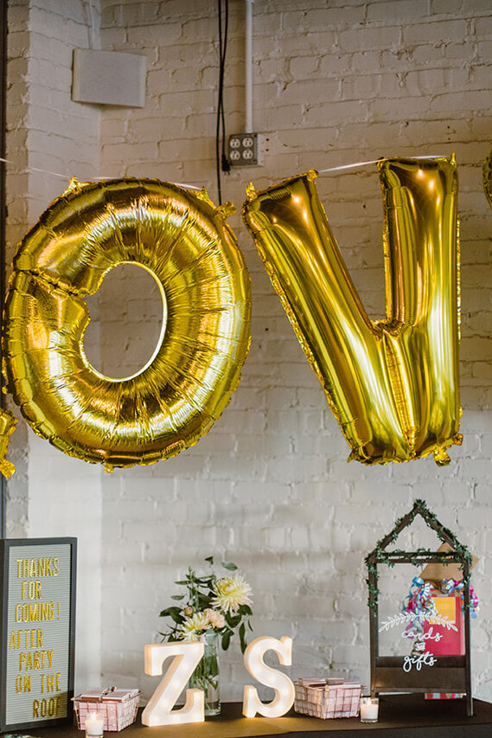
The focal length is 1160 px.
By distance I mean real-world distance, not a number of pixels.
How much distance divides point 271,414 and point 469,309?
2.22 ft

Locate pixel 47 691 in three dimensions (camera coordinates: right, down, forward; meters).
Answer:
(-0.50, 0.81, 2.86)

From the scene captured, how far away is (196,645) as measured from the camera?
9.55 feet

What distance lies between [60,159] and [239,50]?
2.15 ft

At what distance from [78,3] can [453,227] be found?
1568 mm

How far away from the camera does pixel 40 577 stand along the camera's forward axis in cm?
287

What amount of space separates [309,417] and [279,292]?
28.2 inches

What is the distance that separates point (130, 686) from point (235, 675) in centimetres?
34

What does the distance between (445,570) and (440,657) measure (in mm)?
231

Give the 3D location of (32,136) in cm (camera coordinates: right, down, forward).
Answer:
(-65, -70, 360)

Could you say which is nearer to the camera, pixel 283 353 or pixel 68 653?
pixel 68 653

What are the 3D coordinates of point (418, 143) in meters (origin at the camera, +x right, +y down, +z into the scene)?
(0.52, -0.67, 3.53)

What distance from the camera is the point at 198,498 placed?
3.64m

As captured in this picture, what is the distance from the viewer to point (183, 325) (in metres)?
2.88

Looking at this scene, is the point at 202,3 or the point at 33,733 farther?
the point at 202,3

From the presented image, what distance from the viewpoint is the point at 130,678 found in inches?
143

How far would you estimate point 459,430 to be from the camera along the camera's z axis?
3.25m

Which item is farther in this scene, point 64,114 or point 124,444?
point 64,114

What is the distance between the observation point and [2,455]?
107 inches

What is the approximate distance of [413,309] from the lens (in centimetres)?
287

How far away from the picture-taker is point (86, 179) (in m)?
3.74
